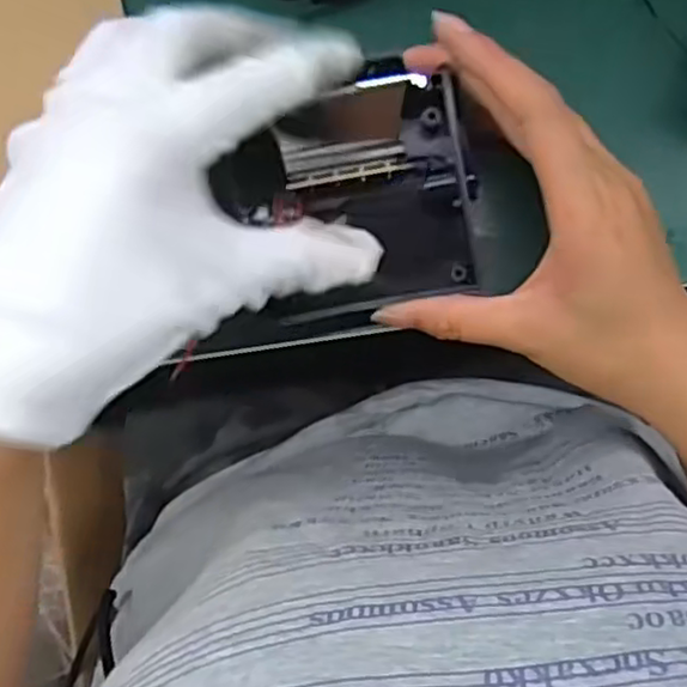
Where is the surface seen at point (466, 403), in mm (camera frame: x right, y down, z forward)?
(75, 37, 471)

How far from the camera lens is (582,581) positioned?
0.731 feet

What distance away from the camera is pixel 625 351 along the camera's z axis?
0.916 ft

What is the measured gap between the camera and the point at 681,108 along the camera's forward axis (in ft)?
1.09

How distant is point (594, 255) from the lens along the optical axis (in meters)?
0.26

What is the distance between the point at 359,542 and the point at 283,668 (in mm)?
59

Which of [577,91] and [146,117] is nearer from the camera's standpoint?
[146,117]

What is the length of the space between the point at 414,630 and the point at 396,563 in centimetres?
3.2

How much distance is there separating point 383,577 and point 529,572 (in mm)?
45

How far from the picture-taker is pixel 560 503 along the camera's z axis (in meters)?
0.28

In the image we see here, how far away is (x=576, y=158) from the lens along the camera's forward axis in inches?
10.12

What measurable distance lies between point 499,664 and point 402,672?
27 millimetres

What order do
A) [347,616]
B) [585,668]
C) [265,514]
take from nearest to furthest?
1. [585,668]
2. [347,616]
3. [265,514]

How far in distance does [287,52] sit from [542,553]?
17.8 centimetres

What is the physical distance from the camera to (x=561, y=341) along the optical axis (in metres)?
0.28

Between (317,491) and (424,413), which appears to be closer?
(317,491)

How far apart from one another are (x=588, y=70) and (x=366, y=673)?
0.27 metres

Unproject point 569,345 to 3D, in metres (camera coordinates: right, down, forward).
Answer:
(0.084, 0.001, 0.284)

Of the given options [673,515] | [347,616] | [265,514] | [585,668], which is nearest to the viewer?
[585,668]

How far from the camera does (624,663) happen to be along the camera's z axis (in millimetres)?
199

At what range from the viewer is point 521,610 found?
0.715 feet

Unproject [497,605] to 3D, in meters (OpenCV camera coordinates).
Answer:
(0.045, 0.076, 0.221)
